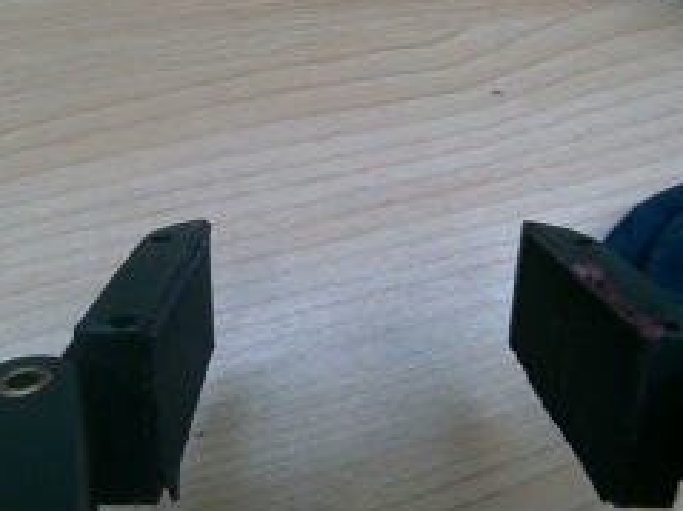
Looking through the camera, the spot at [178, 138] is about 5.8 in away.
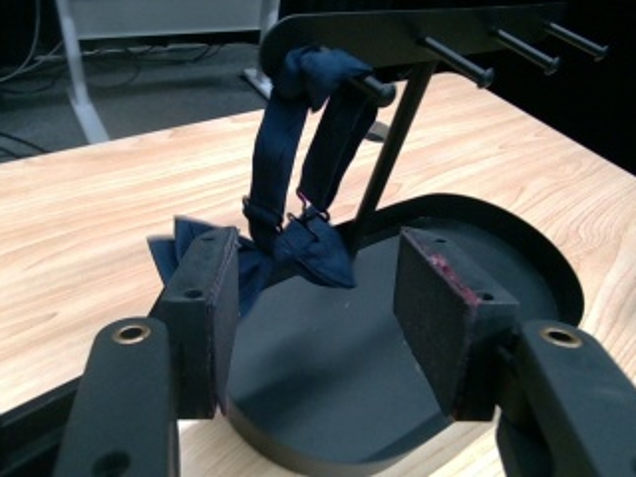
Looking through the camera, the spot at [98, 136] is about 53.2 in away.
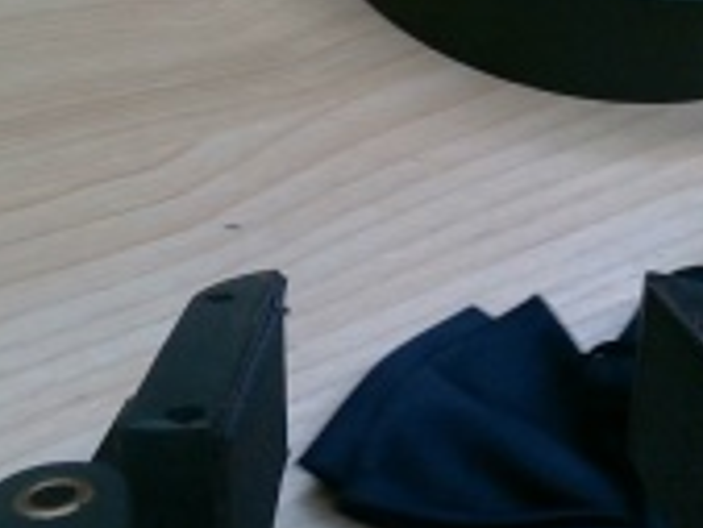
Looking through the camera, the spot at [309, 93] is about 8.3 in away.
